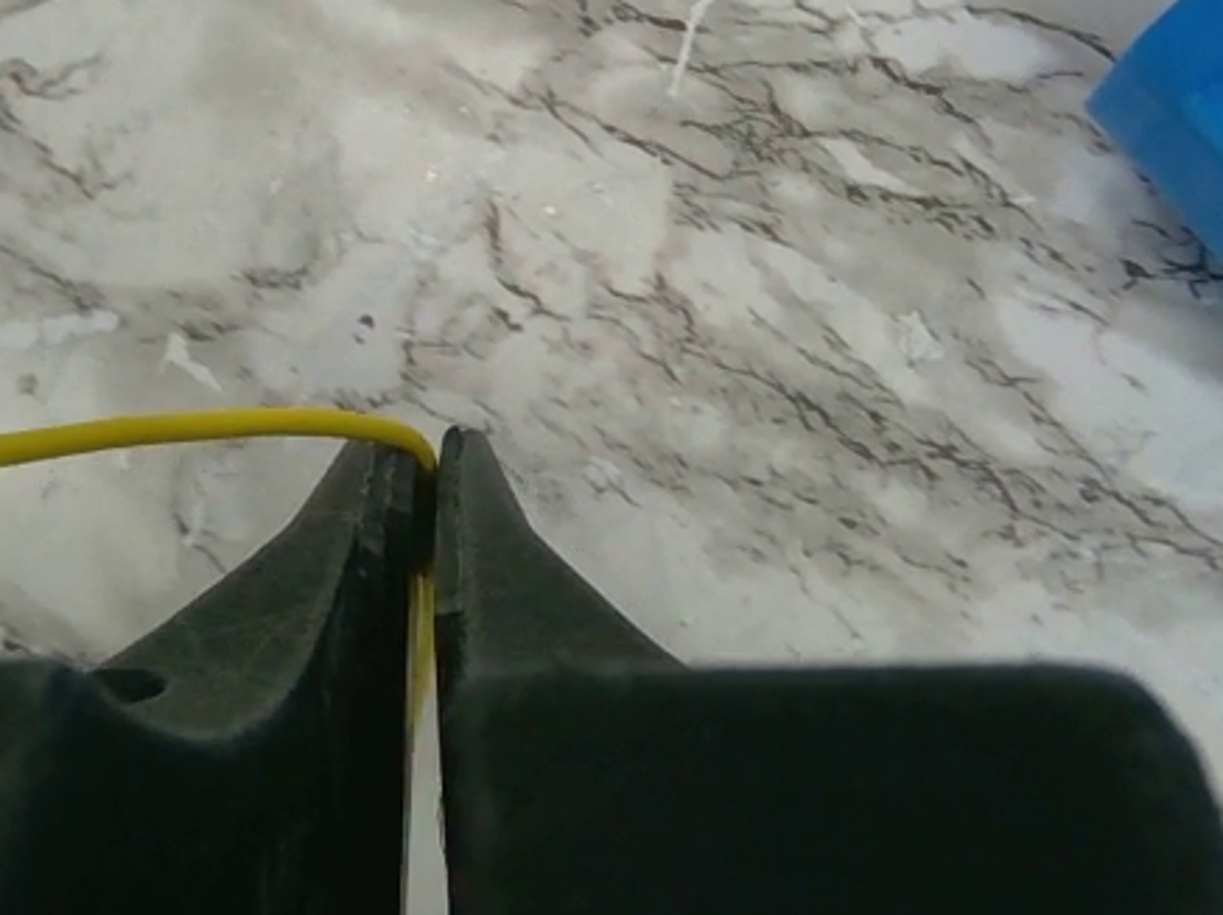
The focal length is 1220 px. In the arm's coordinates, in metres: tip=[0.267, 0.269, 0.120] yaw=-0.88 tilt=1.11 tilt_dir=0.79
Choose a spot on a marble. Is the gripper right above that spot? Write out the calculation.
Marble: pixel (429, 20)
Where the gripper would land: (563, 507)
Offset right in the picture: about -0.028 m
Offset up in the picture: about 0.111 m
Picture right, in the arm's axes = (cos(yaw), sin(yaw)) = (cos(-0.88), sin(-0.88)) = (0.637, -0.771)
Picture up, in the arm's axes = (-sin(yaw), cos(yaw)) = (0.771, 0.637)
Move = offset right * picture right + offset up * picture up = -0.028 * (0.637, -0.771) + 0.111 * (0.771, 0.637) = (0.068, 0.092) m
Goal = tip + move = (0.267, 0.269) + (0.068, 0.092) = (0.335, 0.361) m
Length of the move = sqrt(0.068^2 + 0.092^2) = 0.114 m
Lined up (within 0.02 m)? 0.114 >= 0.02, so no
